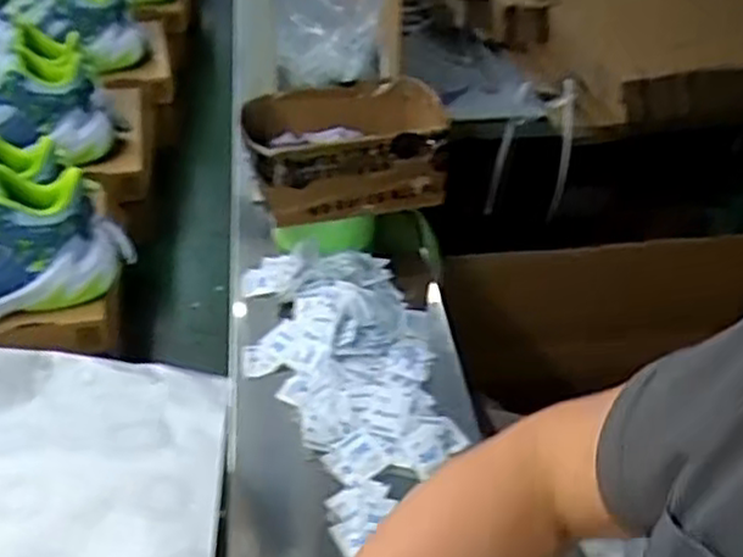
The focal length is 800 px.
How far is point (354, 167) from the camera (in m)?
0.950
